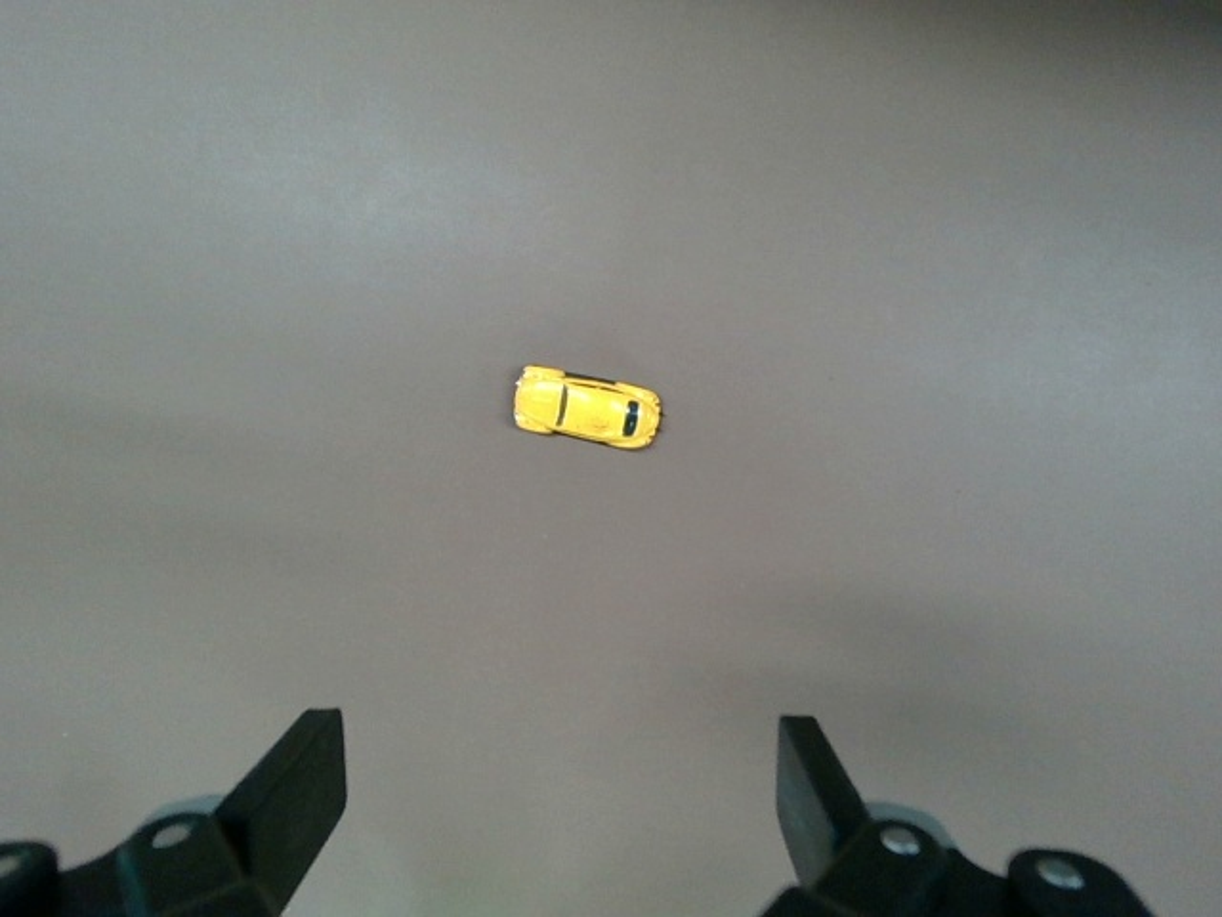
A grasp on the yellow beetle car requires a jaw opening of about 2 inches.
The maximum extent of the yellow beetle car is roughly 4 inches.
